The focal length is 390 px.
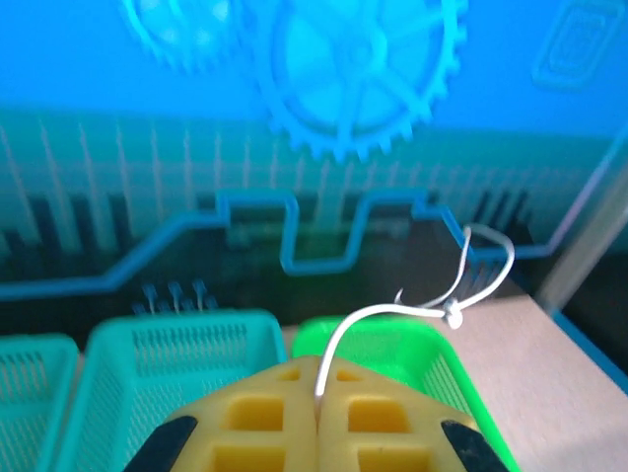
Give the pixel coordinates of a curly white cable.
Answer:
(391, 309)

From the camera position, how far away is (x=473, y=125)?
0.576m

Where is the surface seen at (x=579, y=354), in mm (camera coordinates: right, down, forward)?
(547, 245, 784)

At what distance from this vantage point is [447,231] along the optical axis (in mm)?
697

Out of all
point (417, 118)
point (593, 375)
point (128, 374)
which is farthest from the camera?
point (593, 375)

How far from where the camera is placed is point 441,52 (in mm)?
494

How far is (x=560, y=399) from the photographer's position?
0.689 metres

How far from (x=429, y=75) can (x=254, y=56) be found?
23.3 centimetres

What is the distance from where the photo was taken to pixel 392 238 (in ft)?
2.192

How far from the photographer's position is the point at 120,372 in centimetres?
56.2

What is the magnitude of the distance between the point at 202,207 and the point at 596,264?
819mm

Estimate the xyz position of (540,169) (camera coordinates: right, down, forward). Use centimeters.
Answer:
(39.9, -11.7, 66.9)

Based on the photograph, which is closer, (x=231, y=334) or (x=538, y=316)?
(x=231, y=334)

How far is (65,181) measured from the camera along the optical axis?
0.453m

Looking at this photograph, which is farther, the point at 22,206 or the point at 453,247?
the point at 453,247

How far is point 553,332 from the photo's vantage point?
0.830m

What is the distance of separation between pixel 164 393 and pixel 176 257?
0.211m

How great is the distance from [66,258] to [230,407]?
54.7cm
